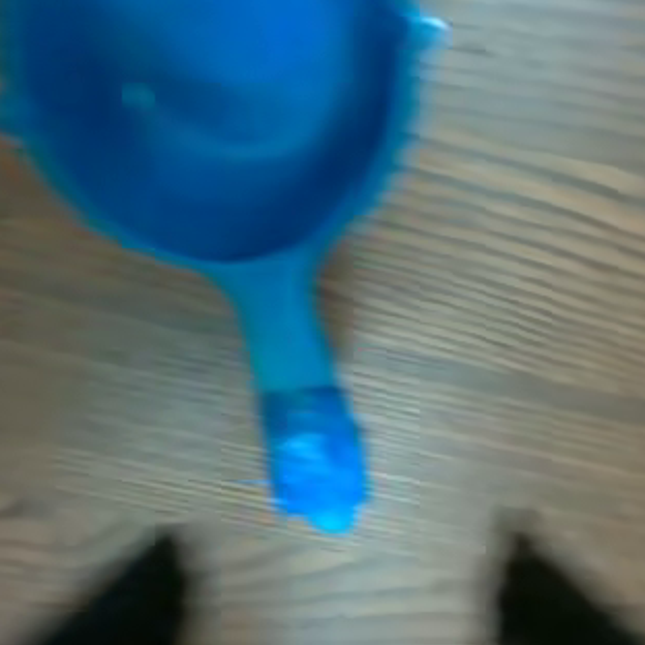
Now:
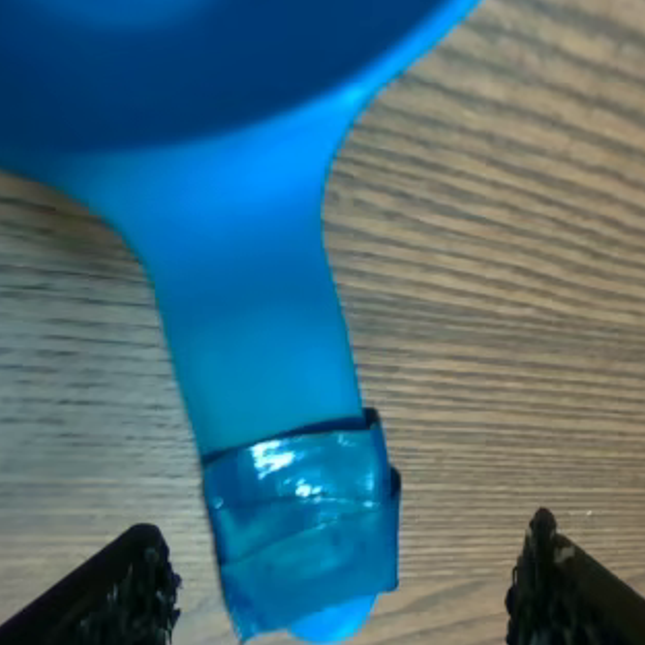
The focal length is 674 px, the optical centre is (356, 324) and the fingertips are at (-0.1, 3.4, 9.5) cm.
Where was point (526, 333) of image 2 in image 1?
[494, 381]
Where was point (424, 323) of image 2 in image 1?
[421, 367]
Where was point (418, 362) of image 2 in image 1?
[420, 393]
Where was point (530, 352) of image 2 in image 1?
[500, 395]
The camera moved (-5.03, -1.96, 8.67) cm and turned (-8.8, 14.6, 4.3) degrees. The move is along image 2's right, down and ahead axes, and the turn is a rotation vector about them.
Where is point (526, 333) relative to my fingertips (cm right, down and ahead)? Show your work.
Match in image 1: (494, 381)
Lens distortion: small
Corrected for the turn = (494, 381) rotated by (8.8, -14.6, -4.3) degrees = (320, 273)
Disparity in x = 320 − 526 = -206 px
Pixels from centre = 320 − 356 = -36 px
Depth = (focal length × move right − pixels from centre × move ahead) / disparity = (674 × (-5.03) − (-36) × 8.67) / (-206) = (-3390.22 − (-312.12)) / (-206) = -3078.1 / (-206) = 14.9 cm
Right of the camera = (x − centre x) × depth / focal length = (526 − 356) × 14.9 / 674 = 3.8 cm
Down from the camera = (y − centre y) × depth / focal length = (333 − 324) × 14.9 / 674 = 0.2 cm
Offset = (right, down, depth) − fingertips = (3.8, 0.2, 14.9) − (-0.1, 3.4, 9.5) = (3.9, -3.2, 5.4) cm
Between the fingers? no
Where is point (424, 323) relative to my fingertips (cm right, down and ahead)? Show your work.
Match in image 1: (421, 367)
Lens distortion: small
Corrected for the turn = (421, 367) rotated by (8.8, -14.6, -4.3) degrees = (247, 264)
Disparity in x = 247 − 424 = -177 px
Pixels from centre = 247 − 356 = -109 px
Depth = (focal length × move right − pixels from centre × move ahead) / disparity = (674 × (-5.03) − (-109) × 8.67) / (-177) = (-3390.22 − (-945.03)) / (-177) = -2445.19 / (-177) = 13.8 cm
Right of the camera = (x − centre x) × depth / focal length = (424 − 356) × 13.8 / 674 = 1.4 cm
Down from the camera = (y − centre y) × depth / focal length = (323 − 324) × 13.8 / 674 = 0.0 cm
Offset = (right, down, depth) − fingertips = (1.4, 0.0, 13.8) − (-0.1, 3.4, 9.5) = (1.5, -3.4, 4.3) cm
Between the fingers? no
